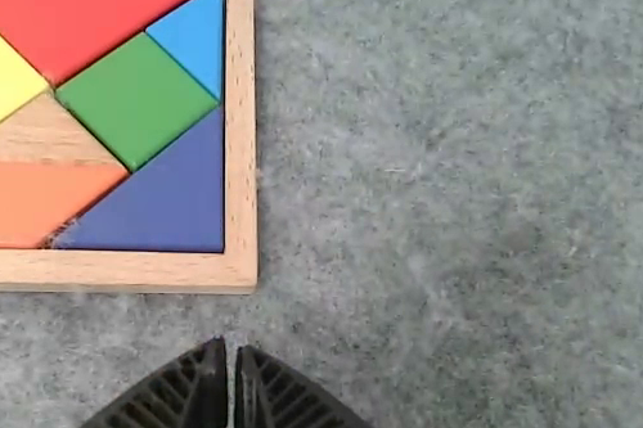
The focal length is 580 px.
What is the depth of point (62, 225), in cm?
16.7
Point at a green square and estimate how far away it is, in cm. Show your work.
Location: (136, 99)
Endpoints: (97, 136), (174, 60)
Span in pixels = sqrt((174 - 97)**2 + (136 - 60)**2) = 108 px
Real span ~ 3.6 cm
Distance = focal length * real span / span in pixels = 580 * 3.6 / 108 = 19.3 cm
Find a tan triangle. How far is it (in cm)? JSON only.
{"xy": [39, 134], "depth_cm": 17.5}
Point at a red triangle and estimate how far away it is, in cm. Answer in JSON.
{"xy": [62, 12], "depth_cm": 18.7}
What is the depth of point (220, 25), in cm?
19.5
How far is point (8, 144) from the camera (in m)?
0.173
